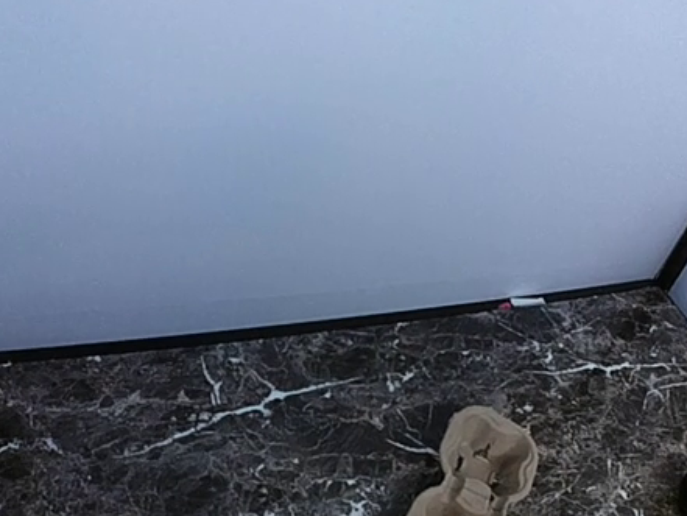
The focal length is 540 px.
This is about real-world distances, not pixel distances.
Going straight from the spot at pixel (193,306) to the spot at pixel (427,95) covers 36.0 cm.
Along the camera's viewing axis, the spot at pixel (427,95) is 54.3 cm out.
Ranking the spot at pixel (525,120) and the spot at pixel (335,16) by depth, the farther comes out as the spot at pixel (525,120).
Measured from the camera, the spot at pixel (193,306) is 62.3 cm away.
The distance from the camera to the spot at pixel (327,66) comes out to 48.9 cm.
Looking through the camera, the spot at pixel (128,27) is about 40.4 cm away.
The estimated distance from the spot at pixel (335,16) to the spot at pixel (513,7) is 19.3 cm.
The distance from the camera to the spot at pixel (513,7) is 50.1 cm.
